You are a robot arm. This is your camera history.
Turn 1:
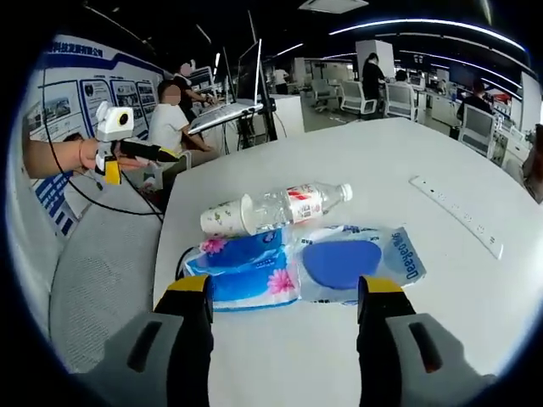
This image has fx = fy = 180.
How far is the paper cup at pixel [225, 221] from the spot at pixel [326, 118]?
Around 3871 mm.
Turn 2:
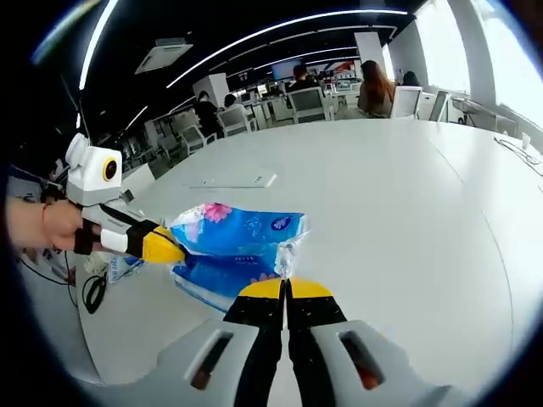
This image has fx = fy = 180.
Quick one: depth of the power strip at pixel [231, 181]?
Around 476 mm.
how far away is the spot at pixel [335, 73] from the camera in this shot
Around 4466 mm.
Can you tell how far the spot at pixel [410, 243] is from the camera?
Around 186 mm.
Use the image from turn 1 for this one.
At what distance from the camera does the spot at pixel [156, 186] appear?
Around 1071 mm.
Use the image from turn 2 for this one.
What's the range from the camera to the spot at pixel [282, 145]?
Around 641 mm.
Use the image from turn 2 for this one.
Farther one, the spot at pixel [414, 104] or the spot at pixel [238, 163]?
The spot at pixel [414, 104].
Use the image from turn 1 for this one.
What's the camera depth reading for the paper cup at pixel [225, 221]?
Around 266 mm.
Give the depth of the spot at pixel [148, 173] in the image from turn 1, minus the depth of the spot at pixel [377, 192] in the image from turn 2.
776 mm.
